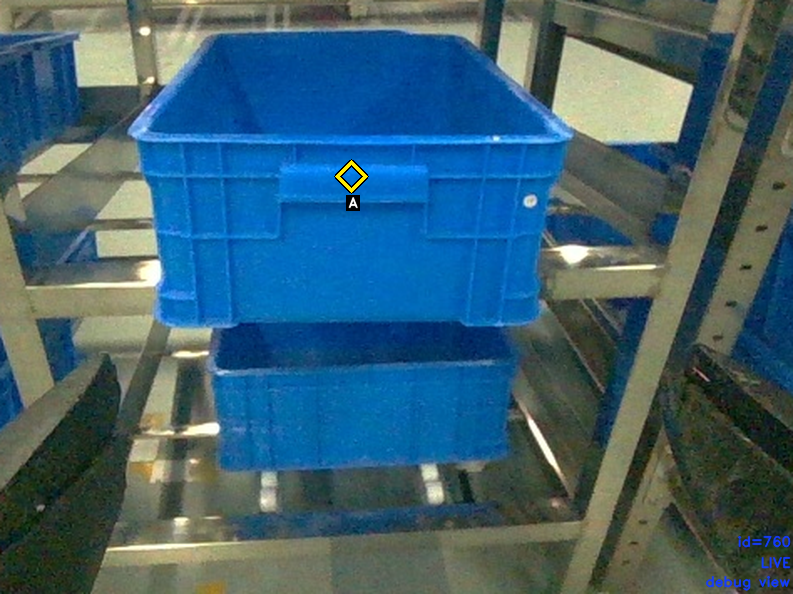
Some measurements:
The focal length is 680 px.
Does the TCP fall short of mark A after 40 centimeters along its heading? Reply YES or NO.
NO
